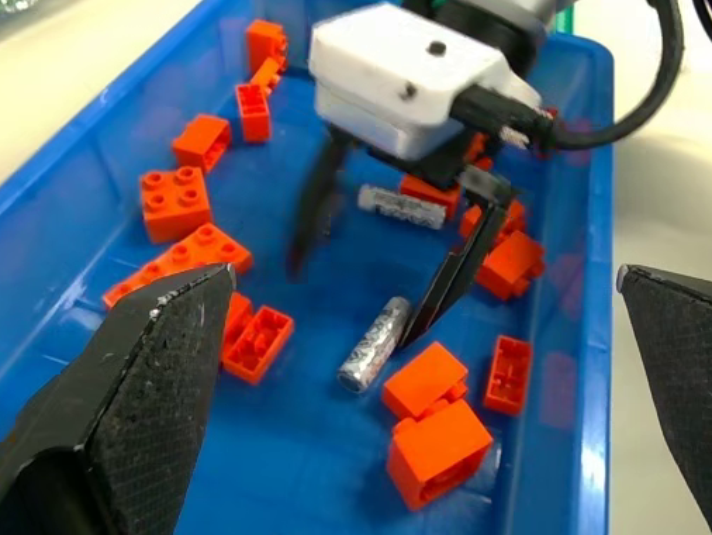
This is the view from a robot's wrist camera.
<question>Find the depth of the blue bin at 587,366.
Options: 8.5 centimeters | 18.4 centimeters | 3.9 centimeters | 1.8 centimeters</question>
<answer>18.4 centimeters</answer>
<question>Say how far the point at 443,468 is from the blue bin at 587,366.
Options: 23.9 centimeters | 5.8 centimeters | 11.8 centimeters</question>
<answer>5.8 centimeters</answer>
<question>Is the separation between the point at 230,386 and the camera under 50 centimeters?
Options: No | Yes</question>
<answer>Yes</answer>
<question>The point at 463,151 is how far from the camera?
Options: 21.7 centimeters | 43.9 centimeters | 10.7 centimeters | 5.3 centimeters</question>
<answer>21.7 centimeters</answer>
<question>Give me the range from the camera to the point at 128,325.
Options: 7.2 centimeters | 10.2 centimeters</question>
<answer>7.2 centimeters</answer>
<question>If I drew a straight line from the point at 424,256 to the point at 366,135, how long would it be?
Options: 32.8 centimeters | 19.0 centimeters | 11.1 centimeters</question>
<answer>11.1 centimeters</answer>
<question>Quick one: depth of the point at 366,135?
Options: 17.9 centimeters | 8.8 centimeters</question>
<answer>17.9 centimeters</answer>
